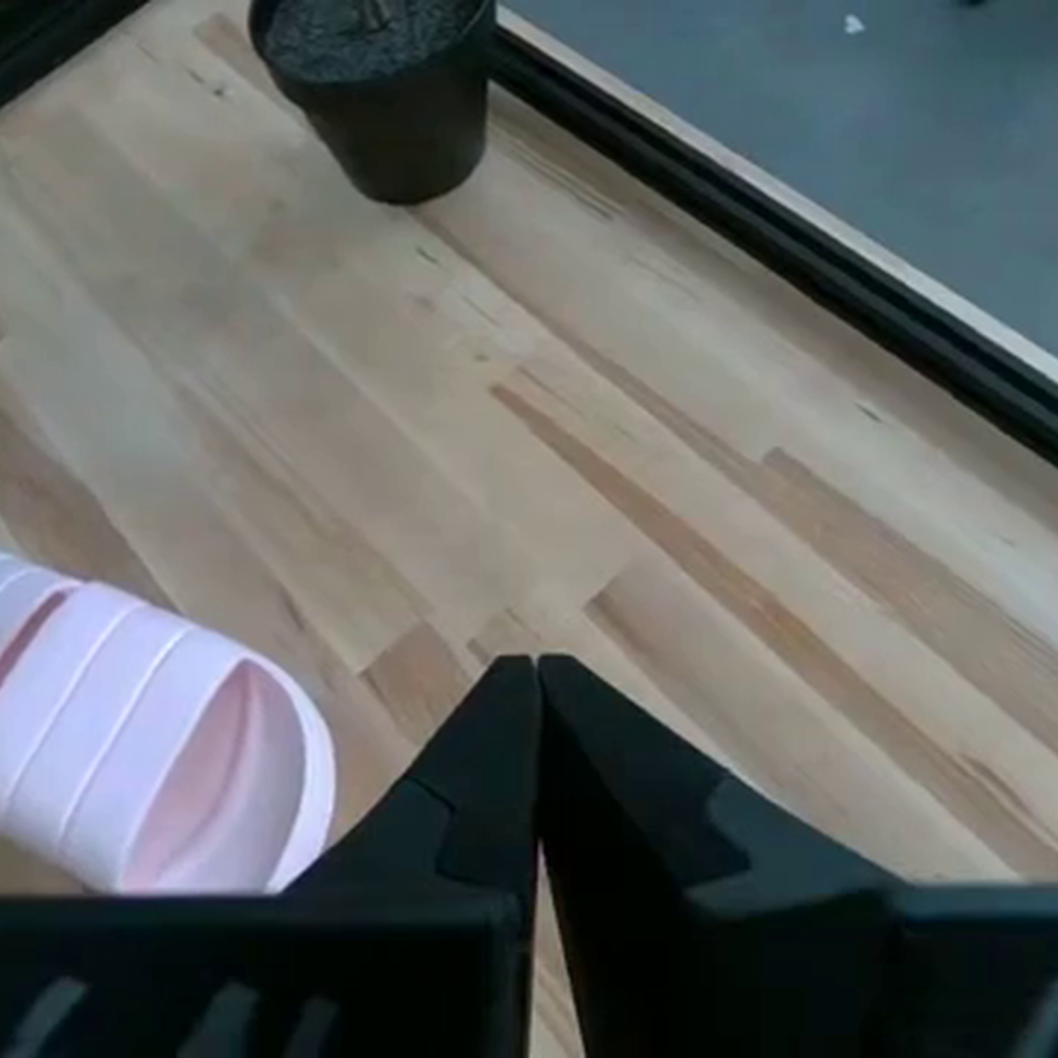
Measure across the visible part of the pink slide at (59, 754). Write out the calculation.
True size ~ 9.3 cm
Edge pixels: (18, 839), (137, 599)
Apparent size = sqrt((137 - 18)**2 + (839 - 599)**2) = 268 px
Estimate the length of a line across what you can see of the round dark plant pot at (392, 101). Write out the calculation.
True size ~ 10.0 cm
Edge pixels: (292, 102), (486, 102)
Apparent size = 486 - 292 = 194 px
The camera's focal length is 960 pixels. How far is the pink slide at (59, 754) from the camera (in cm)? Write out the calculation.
Depth = focal length * true size / apparent size = 960 * 9.3 / 268 = 33.3 cm
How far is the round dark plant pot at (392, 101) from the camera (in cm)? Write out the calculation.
Depth = focal length * true size / apparent size = 960 * 10.0 / 194 = 49.5 cm
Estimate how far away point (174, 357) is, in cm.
52.3
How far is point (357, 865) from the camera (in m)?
0.061
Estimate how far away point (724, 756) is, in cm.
38.0
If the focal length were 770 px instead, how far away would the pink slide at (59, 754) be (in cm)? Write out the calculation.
Depth = focal length * true size / apparent size = 770 * 9.3 / 268 = 26.7 cm
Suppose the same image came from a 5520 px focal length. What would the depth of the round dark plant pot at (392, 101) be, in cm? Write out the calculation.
Depth = focal length * true size / apparent size = 5520 * 10.0 / 194 = 284.5 cm
